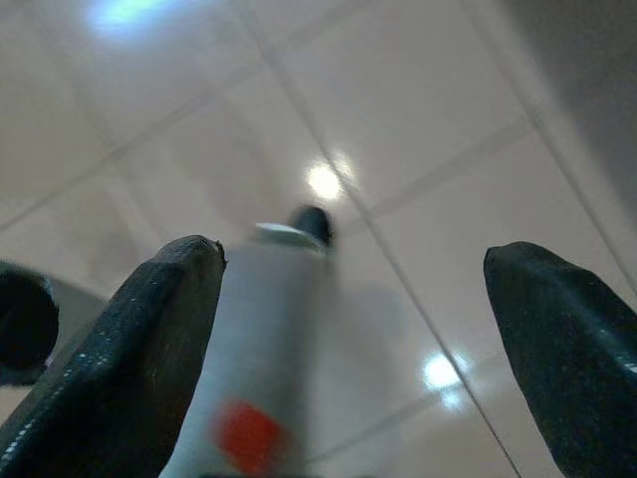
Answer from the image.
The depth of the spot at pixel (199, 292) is 8.3 cm.
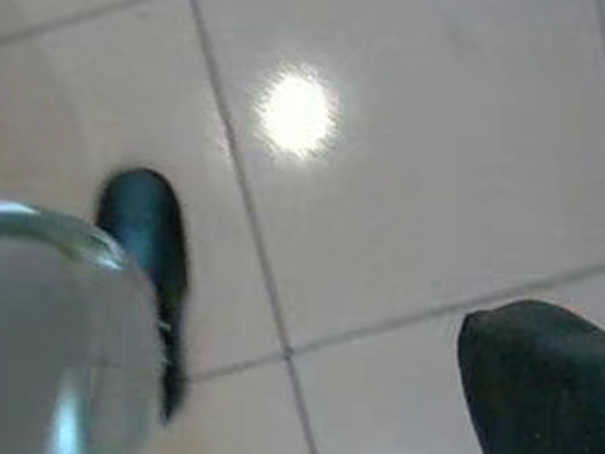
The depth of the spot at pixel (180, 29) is 60.6 cm.
